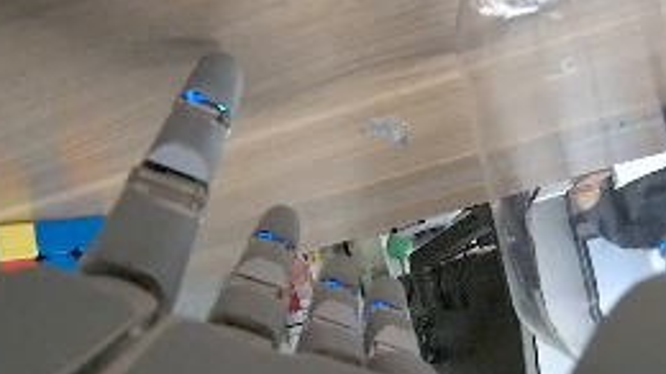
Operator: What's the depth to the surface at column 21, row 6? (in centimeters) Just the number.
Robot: 15.3
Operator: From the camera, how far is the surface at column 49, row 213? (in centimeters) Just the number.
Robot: 34.0
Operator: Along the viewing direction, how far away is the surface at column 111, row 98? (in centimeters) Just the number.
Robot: 21.3
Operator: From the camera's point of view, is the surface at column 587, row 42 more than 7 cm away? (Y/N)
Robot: Y.
